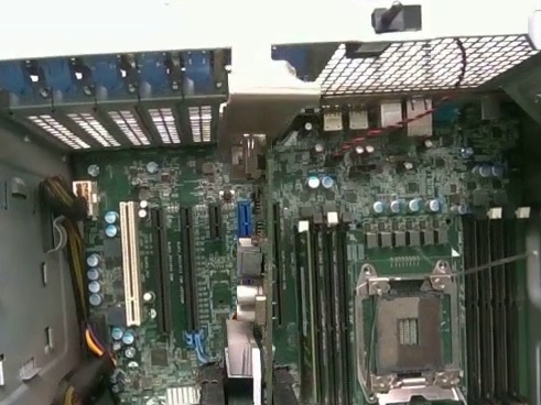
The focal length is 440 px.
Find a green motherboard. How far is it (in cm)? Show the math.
Pixel: (399, 208)
Endpoints: (92, 312), (523, 282)
Apparent size = √((523 − 92)² + (312 − 282)²) = 432 px
True size ≈ 31.6 cm
Depth = focal length × true size ÷ apparent size = 440 × 31.6 ÷ 432 = 32.2 cm
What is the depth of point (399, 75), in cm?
24.2
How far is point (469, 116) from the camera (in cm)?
30.9
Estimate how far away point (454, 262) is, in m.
0.316
